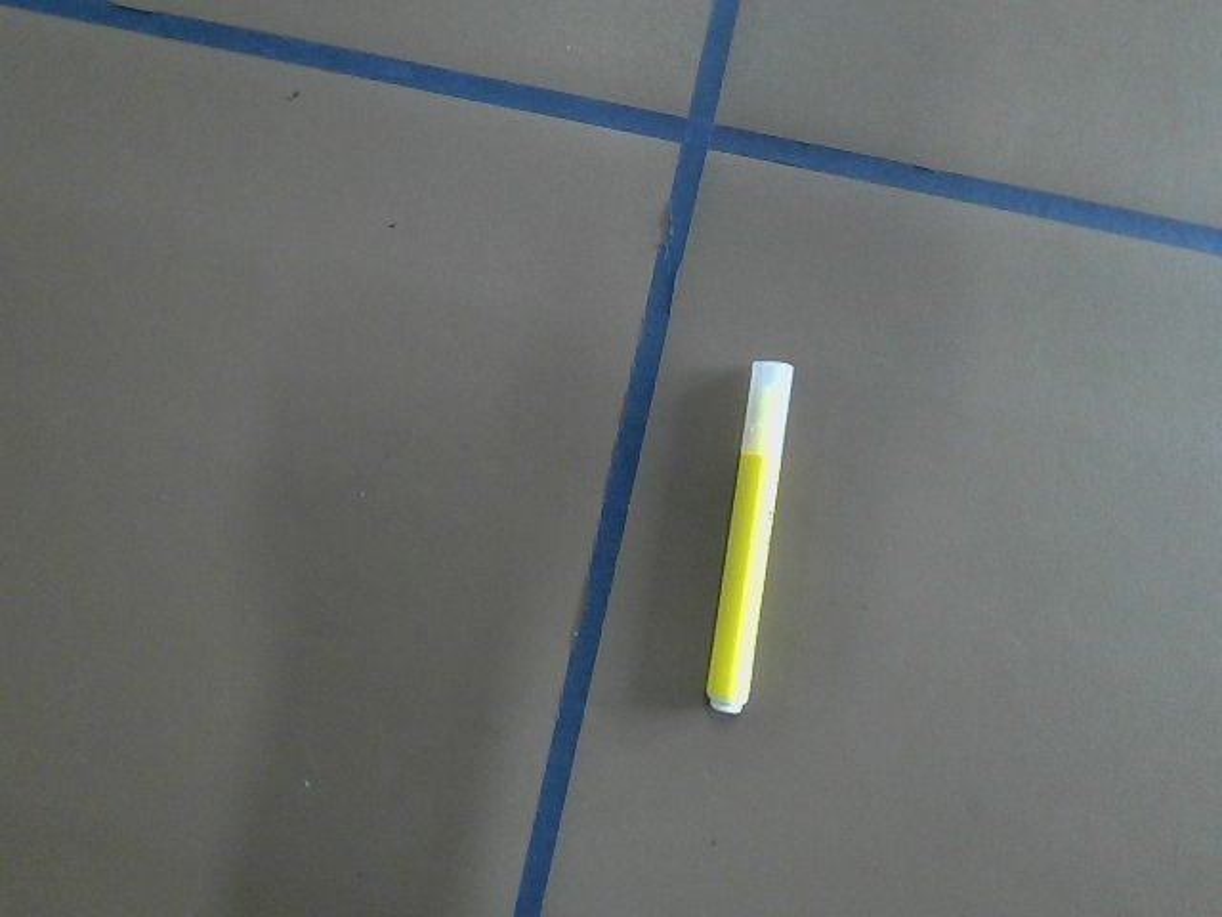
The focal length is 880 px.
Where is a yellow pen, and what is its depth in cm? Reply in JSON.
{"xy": [732, 663], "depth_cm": 32.8}
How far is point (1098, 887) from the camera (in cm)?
33.7
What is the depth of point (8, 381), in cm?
34.7
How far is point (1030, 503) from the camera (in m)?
0.341
